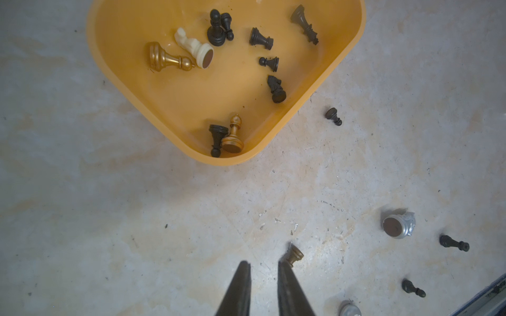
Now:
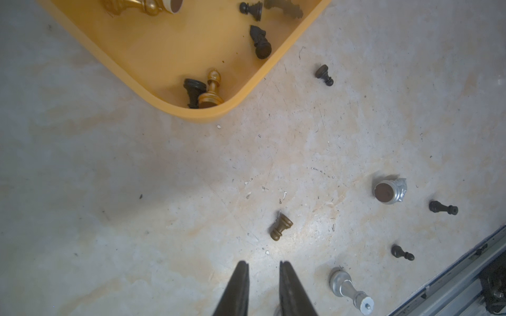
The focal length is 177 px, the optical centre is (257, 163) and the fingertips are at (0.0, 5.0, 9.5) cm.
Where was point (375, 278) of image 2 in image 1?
[386, 313]
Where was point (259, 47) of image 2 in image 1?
[276, 94]
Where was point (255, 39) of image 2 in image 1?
[271, 87]
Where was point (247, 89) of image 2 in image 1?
[269, 138]
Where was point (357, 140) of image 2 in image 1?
[365, 175]
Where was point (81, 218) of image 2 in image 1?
[114, 244]
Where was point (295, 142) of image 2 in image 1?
[306, 177]
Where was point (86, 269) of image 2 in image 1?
[114, 293]
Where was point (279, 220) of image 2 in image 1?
[290, 251]
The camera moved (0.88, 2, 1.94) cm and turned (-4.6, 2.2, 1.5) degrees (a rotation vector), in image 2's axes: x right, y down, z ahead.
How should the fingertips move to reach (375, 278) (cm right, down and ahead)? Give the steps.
Same point in image 1: (386, 313)
Lens distortion: small
Without the rotation = (386, 313) rotated by (4.6, -2.2, -1.5) degrees = (372, 284)
Disparity in y = 284 − 278 = 6 px, too small to triangulate
Depth by eye ≈ 24.1 cm
Right of the camera ≈ 16.2 cm
Down from the camera ≈ 14.6 cm
From the fingertips = (right, down, depth) − fingertips = (16.2, 14.6, 24.1) − (0.0, 5.0, 9.5) = (16.2, 9.6, 14.6) cm
Between the fingers? no
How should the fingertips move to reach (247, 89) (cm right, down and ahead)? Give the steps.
Same point in image 1: (269, 138)
Lens distortion: small, but non-square pixels can throw off triangulation
Depth by eye ≈ 13.1 cm
Right of the camera ≈ -0.7 cm
Down from the camera ≈ -5.1 cm
From the fingertips = (right, down, depth) − fingertips = (-0.7, -5.1, 13.1) − (0.0, 5.0, 9.5) = (-0.7, -10.1, 3.6) cm
Between the fingers? no
